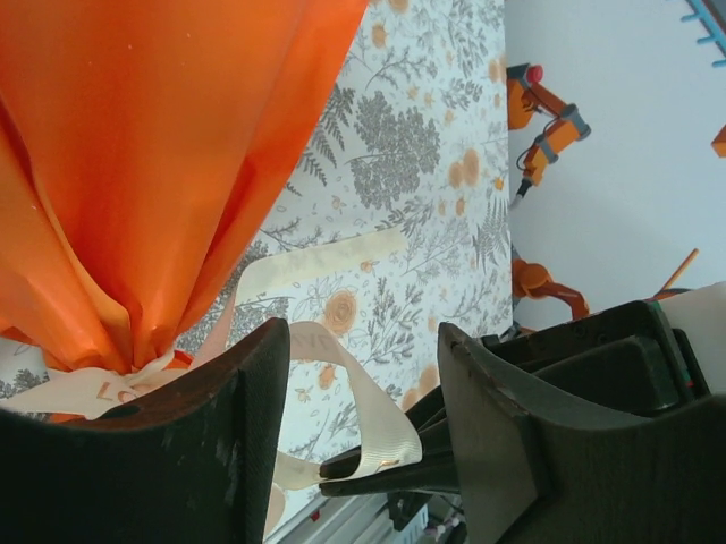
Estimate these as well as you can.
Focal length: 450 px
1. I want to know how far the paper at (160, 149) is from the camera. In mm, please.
About 202 mm.
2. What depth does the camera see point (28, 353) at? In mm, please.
About 214 mm.
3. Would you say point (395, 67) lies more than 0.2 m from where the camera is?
Yes.
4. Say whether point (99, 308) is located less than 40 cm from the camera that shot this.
Yes.
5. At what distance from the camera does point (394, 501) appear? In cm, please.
About 46.5 cm.
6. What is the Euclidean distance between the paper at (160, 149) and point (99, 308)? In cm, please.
About 7.6 cm.
